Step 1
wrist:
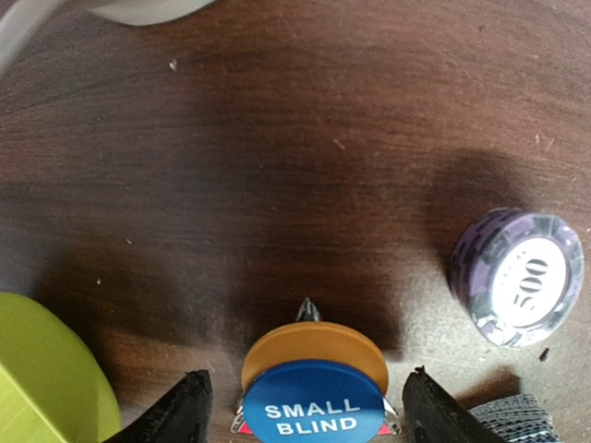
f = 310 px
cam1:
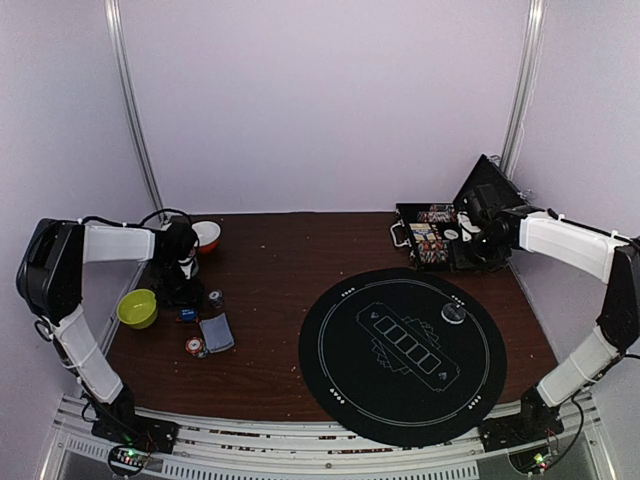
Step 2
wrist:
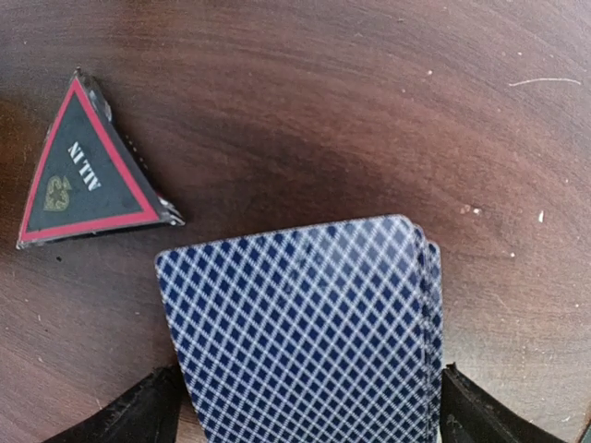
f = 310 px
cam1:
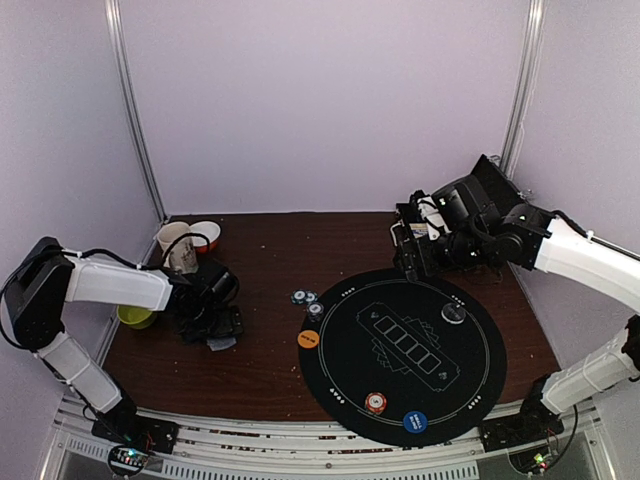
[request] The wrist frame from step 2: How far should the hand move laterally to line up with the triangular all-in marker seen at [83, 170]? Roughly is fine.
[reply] left 3 in
